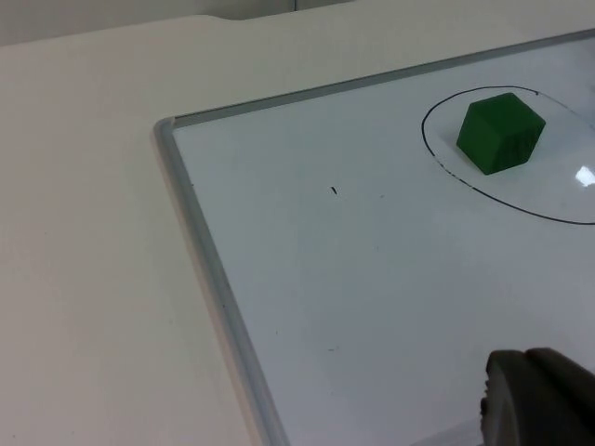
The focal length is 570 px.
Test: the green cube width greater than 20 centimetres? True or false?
False
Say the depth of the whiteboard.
Around 47.1 centimetres
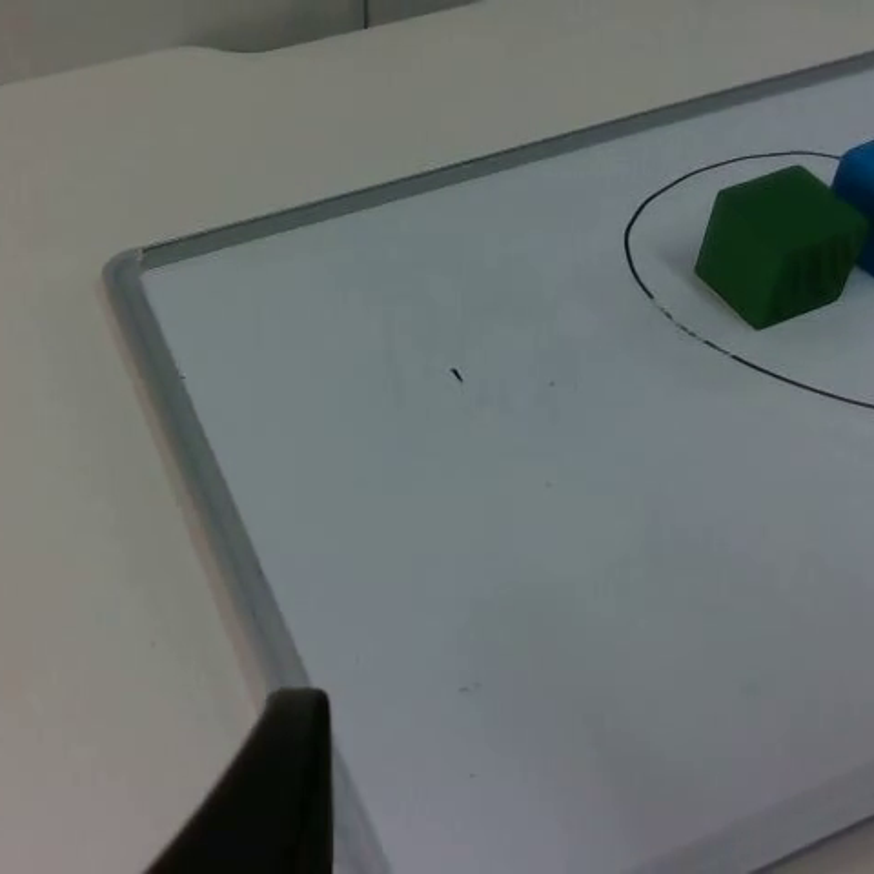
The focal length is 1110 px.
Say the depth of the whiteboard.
Around 46.3 centimetres
